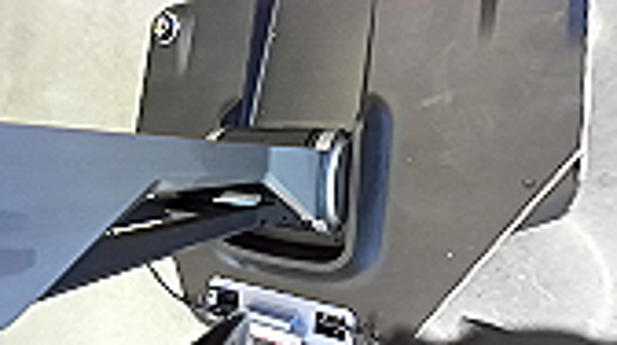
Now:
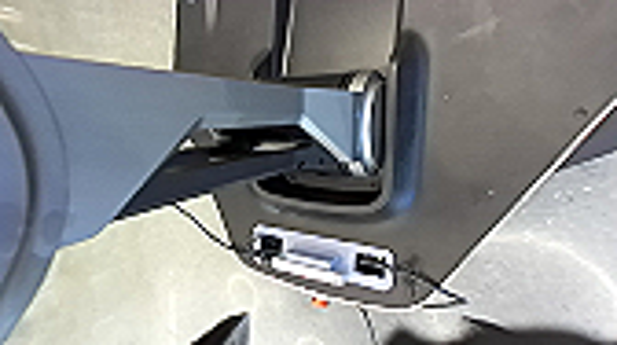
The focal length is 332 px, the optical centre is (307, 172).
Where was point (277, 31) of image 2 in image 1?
[248, 80]
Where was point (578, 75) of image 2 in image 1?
[525, 148]
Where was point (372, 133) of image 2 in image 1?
[336, 191]
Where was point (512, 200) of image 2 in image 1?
[469, 263]
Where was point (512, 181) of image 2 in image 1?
[470, 245]
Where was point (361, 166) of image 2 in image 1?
[325, 224]
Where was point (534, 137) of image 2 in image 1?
[488, 204]
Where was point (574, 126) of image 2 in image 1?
[524, 195]
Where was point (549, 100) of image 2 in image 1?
[500, 170]
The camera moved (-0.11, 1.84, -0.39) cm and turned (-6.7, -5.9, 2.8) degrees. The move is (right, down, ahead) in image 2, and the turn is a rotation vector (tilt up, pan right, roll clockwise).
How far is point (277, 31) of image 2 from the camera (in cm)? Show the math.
Same point in image 1: (248, 80)
Lens distortion: small
With the camera's turn undone = (248, 80) rotated by (6.7, 5.9, -2.8) degrees = (276, 40)
Parallax in y = 40 - 31 = 9 px, too small to triangulate
Depth ≈ 50.8 cm
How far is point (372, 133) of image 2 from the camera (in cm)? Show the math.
Same point in image 1: (336, 191)
Lens distortion: small
With the camera's turn undone = (336, 191) rotated by (6.7, 5.9, -2.8) degrees = (371, 150)
Parallax in y = 150 - 133 = 17 px
Pixels from centre = 150 - 172 = -22 px
Depth = (focal length * move down - pixels from centre * move ahead) / parallax = (332 * 1.84 - (-22) * (-0.39)) / 17 = (610.88 - 8.58) / 17 = 602.3 / 17 = 35.4 cm
